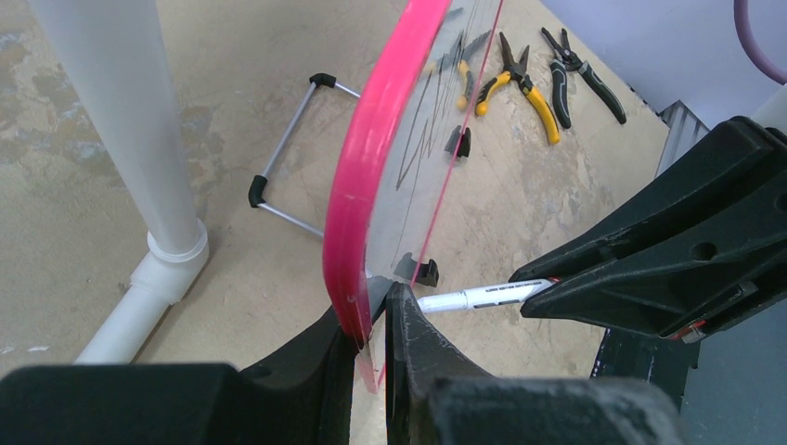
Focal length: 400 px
if the hand moves 10 mm straight ahead, does it still fall short of the white pipe located at (105, 32)
Options: Yes | No
Answer: Yes
Estimate the left/right move needed to align the gripper with the white pipe located at (105, 32).
Options: right 67 mm | left 67 mm
Answer: left 67 mm
